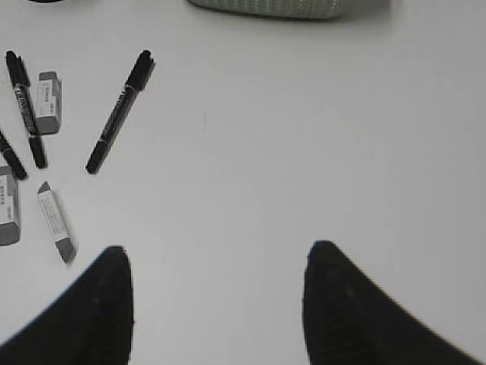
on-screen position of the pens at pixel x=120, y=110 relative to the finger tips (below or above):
above
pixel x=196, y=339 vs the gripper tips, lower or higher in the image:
lower
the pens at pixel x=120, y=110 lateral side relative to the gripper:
left
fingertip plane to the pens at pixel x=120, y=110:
31.2 centimeters
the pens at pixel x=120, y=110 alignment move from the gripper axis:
7.6 centimeters left, 5.4 centimeters down
